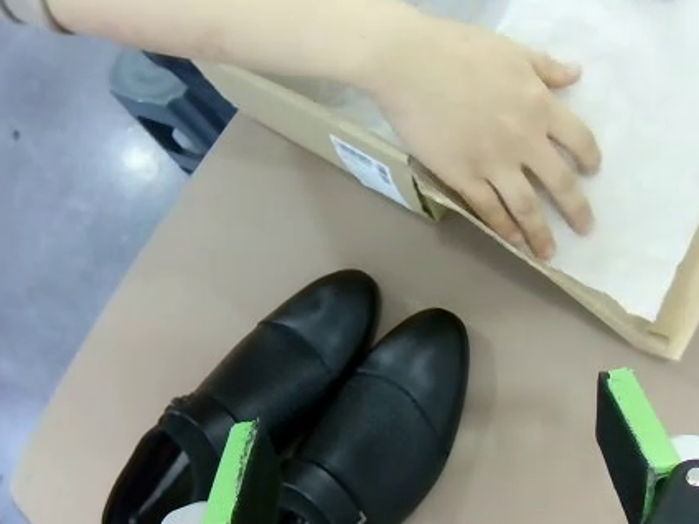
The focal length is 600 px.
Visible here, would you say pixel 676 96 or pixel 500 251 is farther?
pixel 500 251

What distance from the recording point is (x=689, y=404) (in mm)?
377

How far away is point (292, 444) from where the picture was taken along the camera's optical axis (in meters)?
0.41

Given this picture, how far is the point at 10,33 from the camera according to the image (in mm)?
2204

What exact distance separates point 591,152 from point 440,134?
0.318 ft

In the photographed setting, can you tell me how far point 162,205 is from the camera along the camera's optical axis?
167.1cm

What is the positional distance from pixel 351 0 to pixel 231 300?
27.8 cm

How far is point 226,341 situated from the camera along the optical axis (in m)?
0.49

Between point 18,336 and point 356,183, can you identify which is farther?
point 18,336

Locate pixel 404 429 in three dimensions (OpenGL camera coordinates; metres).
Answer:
(0.037, -0.111, -0.387)

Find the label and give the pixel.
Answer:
(365, 163)

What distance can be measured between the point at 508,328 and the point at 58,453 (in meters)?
0.42

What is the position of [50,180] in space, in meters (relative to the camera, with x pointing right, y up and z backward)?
(-1.020, 0.277, -1.858)

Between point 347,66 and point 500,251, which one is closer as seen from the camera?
point 347,66

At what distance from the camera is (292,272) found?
487 millimetres

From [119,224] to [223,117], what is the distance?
592mm

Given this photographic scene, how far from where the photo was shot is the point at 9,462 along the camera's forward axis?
1.63 metres

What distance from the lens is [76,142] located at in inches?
73.33
